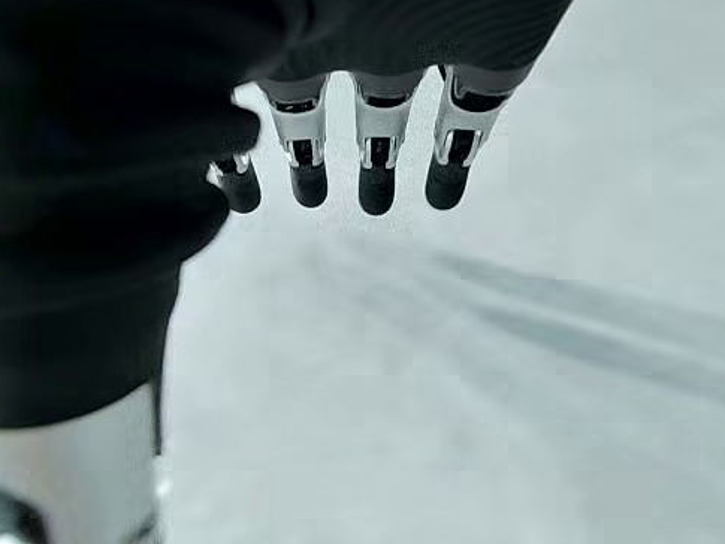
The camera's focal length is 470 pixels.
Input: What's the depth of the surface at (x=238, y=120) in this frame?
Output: 6.3 cm
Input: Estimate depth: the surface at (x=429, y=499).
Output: 16.5 cm
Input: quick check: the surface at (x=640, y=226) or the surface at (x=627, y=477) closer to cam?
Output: The surface at (x=627, y=477)
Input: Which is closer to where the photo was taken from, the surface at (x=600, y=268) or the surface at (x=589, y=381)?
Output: The surface at (x=589, y=381)
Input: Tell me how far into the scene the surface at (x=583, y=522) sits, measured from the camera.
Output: 16.7 cm
